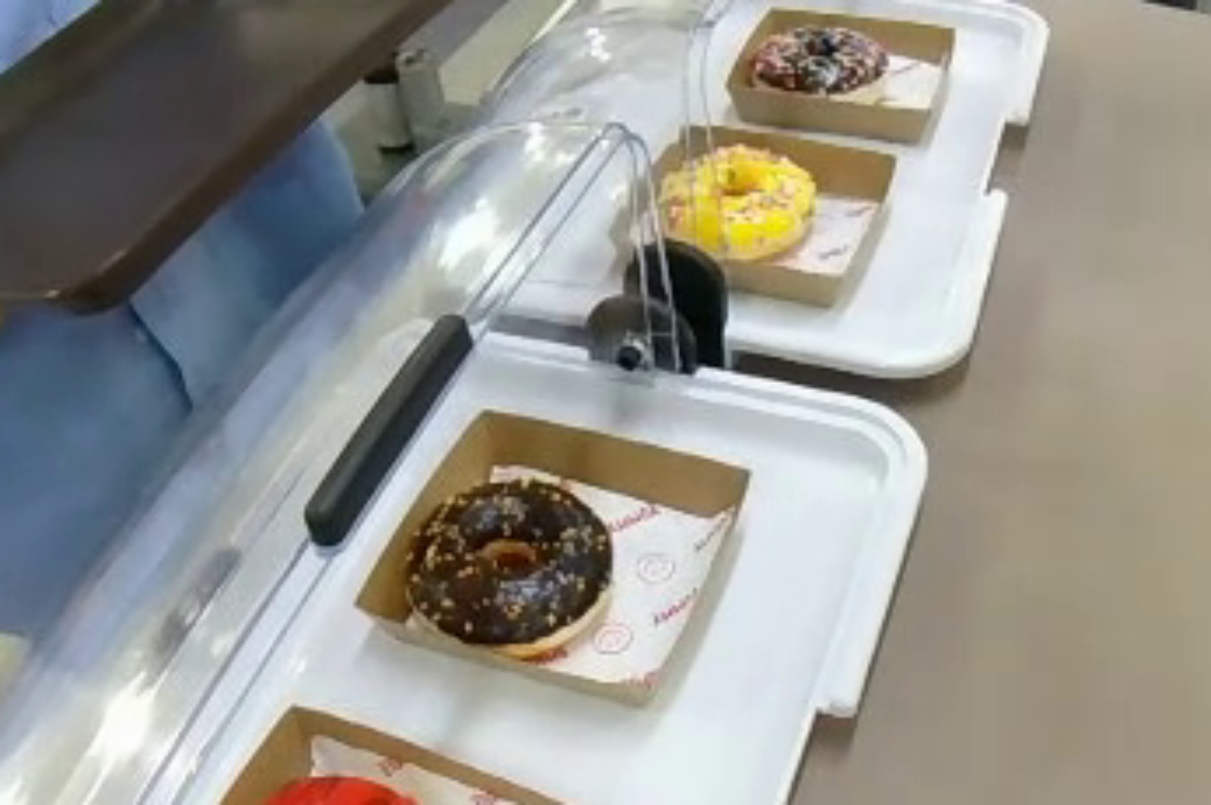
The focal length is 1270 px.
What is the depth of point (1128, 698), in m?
0.539
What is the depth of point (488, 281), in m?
0.420
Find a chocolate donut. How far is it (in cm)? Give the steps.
Pixel: (516, 558)
Opposite edges: (411, 568), (610, 568)
Size in pixels = 610 - 411 = 199 px
Real size ≈ 8.8 cm
Distance = focal length * real size / size in pixels = 1270 * 8.8 / 199 = 56.2 cm
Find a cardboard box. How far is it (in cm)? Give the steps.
Pixel: (656, 474)
Opposite edges: (415, 508), (713, 595)
Size in pixels = sqrt((713 - 415)^2 + (595 - 508)^2) = 310 px
Real size ≈ 14.5 cm
Distance = focal length * real size / size in pixels = 1270 * 14.5 / 310 = 59.4 cm
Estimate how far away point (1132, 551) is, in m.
0.593
